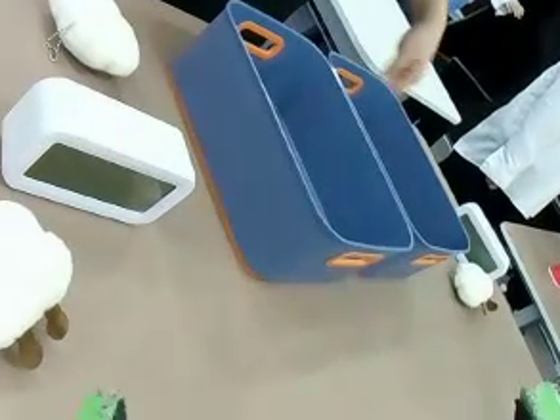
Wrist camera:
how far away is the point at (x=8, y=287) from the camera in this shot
approximately 35.2 centimeters

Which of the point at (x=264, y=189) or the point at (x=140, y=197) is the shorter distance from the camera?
the point at (x=140, y=197)

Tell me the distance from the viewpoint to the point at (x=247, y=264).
approximately 61.3 centimeters

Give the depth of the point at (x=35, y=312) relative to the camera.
approximately 37.0 centimeters

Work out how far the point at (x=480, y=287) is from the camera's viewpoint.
approximately 104.6 centimeters

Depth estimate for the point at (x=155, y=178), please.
approximately 47.8 centimeters

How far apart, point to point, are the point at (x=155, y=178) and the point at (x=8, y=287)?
approximately 15.3 centimeters

